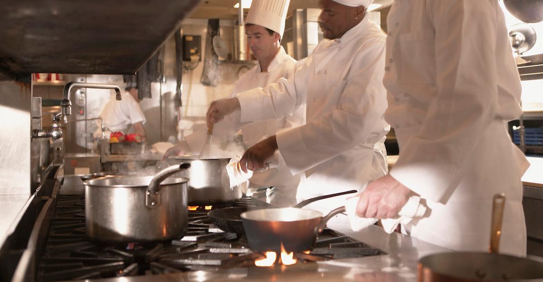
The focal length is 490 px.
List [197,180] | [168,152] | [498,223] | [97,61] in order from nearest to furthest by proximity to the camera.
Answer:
[498,223] < [97,61] < [197,180] < [168,152]

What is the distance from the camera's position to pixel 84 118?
7.30m

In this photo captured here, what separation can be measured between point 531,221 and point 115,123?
5817 mm

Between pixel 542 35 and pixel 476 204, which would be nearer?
pixel 476 204

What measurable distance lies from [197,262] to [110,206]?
309 mm

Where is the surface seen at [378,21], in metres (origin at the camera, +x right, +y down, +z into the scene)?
(1.23, -1.37, 5.61)

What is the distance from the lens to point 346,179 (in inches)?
85.4

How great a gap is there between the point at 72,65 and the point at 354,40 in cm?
119

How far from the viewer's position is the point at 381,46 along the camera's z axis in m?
2.11

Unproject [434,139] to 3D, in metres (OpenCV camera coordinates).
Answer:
(0.41, 0.00, 1.23)

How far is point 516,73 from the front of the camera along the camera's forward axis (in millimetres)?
1417

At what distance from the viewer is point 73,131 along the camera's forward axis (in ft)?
23.6

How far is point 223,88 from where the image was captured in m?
7.88

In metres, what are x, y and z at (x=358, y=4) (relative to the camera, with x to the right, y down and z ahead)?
(0.37, -0.58, 2.09)

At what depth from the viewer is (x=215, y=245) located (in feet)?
3.70

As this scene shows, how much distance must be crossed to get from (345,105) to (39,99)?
50.1 inches

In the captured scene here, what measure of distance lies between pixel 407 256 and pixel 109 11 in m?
0.75

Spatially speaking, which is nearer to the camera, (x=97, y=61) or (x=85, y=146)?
(x=97, y=61)

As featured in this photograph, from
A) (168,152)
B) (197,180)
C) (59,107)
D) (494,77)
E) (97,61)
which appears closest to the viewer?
(494,77)

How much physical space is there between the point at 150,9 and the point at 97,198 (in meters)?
0.50

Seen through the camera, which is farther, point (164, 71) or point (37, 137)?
point (164, 71)

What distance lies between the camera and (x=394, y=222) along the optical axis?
1.31m

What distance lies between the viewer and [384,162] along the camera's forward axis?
7.60 ft
